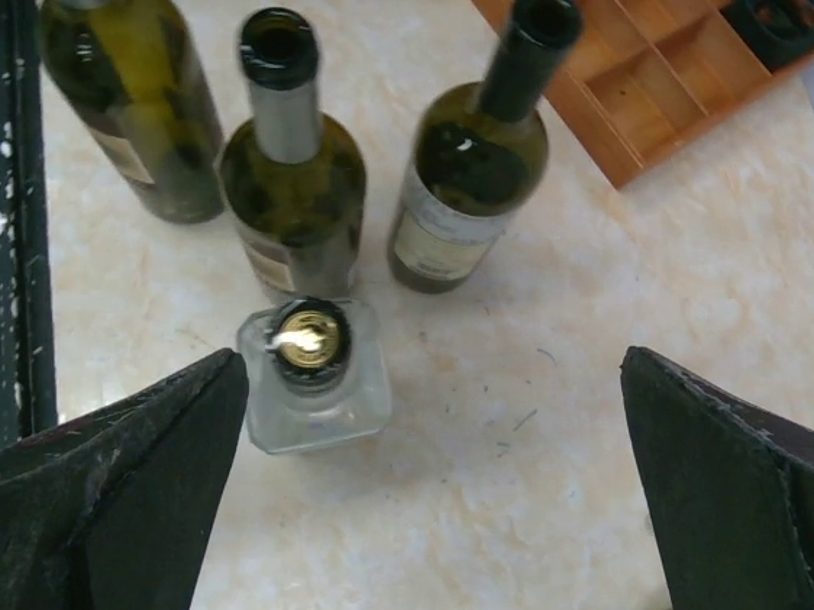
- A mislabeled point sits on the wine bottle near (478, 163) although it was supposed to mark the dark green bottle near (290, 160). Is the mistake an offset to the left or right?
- Right.
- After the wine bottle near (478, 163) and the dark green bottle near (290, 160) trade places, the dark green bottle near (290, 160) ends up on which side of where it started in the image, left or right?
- Right.
